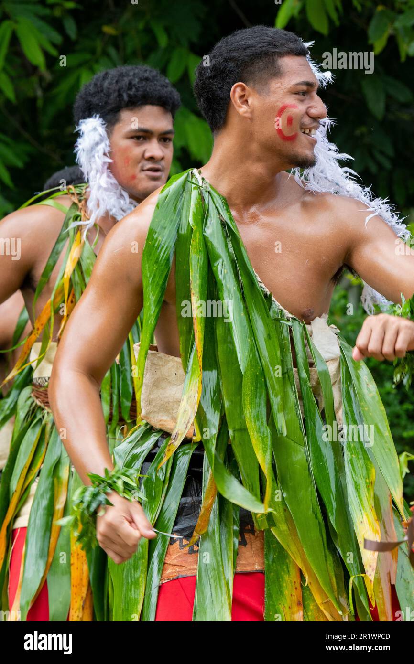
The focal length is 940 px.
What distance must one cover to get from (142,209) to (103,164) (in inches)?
48.9

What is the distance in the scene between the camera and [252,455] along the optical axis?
7.26 feet

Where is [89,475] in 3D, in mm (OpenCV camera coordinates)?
(-252, 308, 2023)

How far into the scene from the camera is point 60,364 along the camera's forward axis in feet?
7.45

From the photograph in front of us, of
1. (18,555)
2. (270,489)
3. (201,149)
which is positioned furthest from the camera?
(201,149)

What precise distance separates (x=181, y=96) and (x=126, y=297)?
3.11m

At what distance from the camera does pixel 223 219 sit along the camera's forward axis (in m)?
2.28

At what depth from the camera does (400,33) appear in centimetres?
460

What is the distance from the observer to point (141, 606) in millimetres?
2293

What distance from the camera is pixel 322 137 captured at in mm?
2537

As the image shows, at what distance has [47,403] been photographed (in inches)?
131

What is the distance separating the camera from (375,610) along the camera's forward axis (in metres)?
2.28

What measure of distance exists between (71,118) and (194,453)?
3841 millimetres

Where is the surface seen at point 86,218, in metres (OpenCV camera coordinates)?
(-0.43, -0.41, 3.36)

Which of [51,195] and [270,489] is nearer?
[270,489]

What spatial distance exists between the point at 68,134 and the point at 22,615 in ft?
11.9

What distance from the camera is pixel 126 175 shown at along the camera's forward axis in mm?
3518

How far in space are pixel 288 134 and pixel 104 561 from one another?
4.78 feet

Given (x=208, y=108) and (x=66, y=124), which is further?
(x=66, y=124)

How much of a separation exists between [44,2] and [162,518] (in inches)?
156

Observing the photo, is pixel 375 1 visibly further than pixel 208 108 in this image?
Yes

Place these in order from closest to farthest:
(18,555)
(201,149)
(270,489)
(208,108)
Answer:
(270,489) < (208,108) < (18,555) < (201,149)
